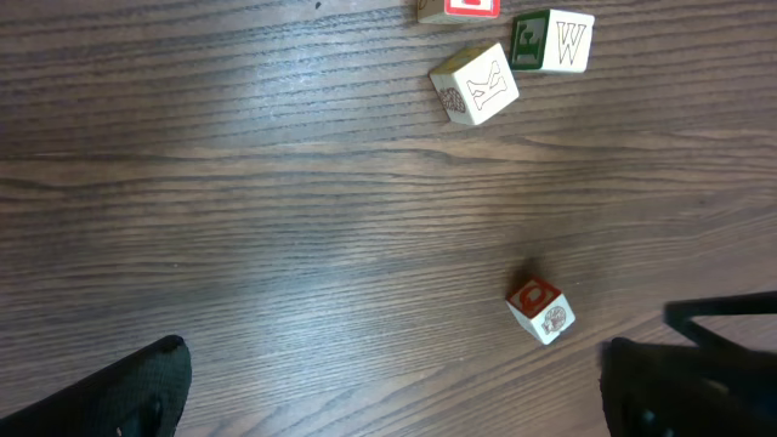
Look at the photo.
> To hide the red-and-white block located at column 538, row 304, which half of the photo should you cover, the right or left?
right
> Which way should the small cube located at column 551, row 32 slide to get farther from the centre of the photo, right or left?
right
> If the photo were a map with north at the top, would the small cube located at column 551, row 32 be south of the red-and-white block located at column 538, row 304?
no
